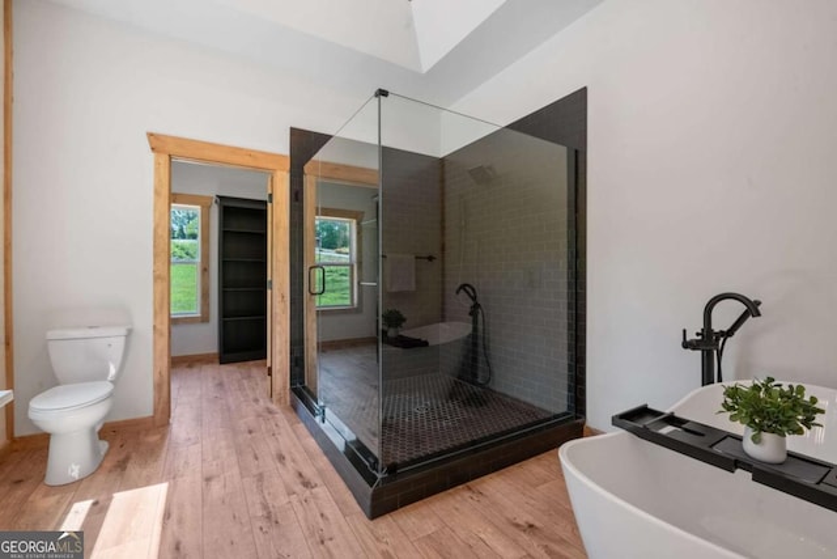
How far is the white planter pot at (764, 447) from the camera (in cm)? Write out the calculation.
Endpoints: (742, 441), (787, 452)
Actual span ≈ 12.3 cm
Span in the image = √((787 − 742)² + (452 − 441)²) = 46 px
Focal length ≈ 370 px
Depth = focal length × actual span ÷ span in the image = 370 × 12.3 ÷ 46 = 98.9 cm
